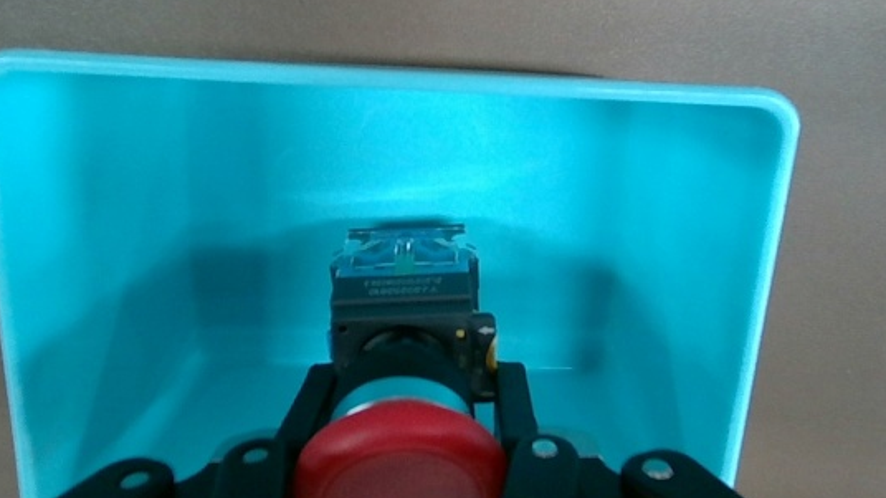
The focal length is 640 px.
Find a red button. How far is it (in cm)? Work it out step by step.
Pixel: (404, 474)
Edges: (296, 474), (504, 474)
Span in pixels = 504 − 296 = 208 px
Actual span ≈ 3.6 cm
Distance = focal length × actual span / span in pixels = 640 × 3.6 / 208 = 11.1 cm
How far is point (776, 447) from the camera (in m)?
0.21
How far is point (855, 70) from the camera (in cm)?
18.3
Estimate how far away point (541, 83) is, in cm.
11.0
